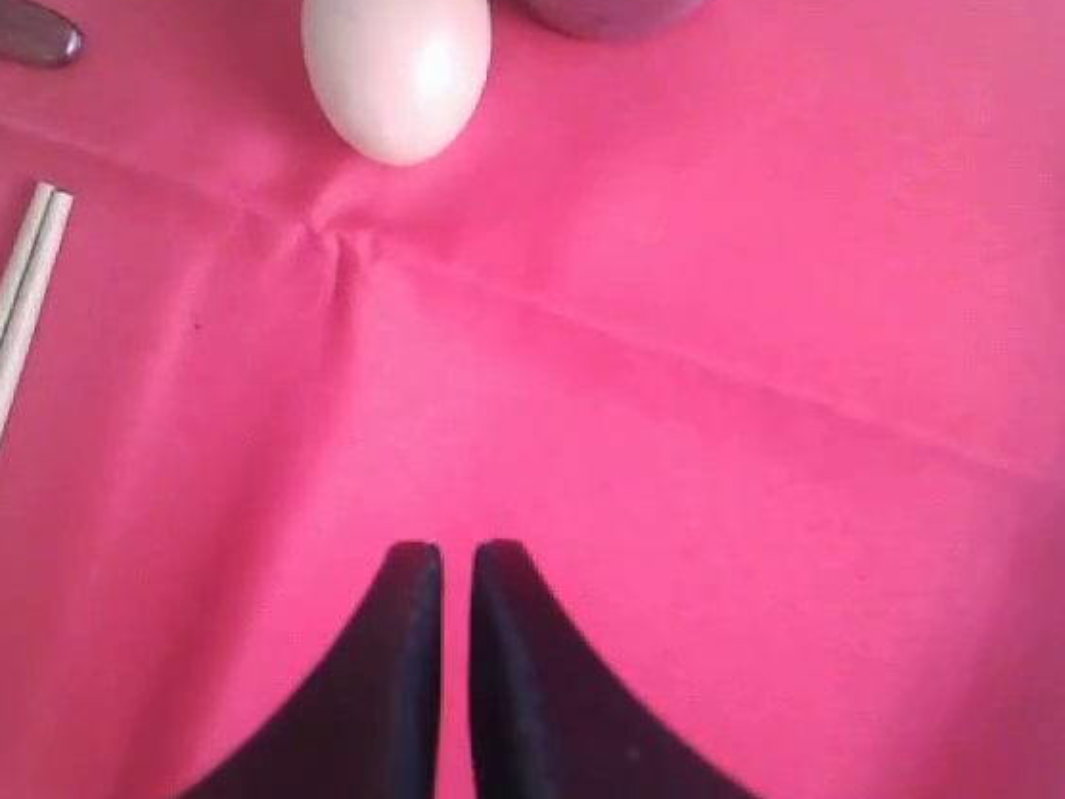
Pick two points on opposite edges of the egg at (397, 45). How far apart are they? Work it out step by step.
Actual span ≈ 4.1 cm
Edges: (303, 45), (491, 45)
Span in pixels = 491 - 303 = 188 px
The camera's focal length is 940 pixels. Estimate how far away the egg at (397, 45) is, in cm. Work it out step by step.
Distance = focal length × actual span / span in pixels = 940 × 4.1 / 188 = 20.5 cm
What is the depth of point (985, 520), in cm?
21.2
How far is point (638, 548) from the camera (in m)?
0.222
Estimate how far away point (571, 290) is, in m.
0.226
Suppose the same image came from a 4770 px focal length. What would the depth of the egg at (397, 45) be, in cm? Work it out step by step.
Distance = focal length × actual span / span in pixels = 4770 × 4.1 / 188 = 104.0 cm
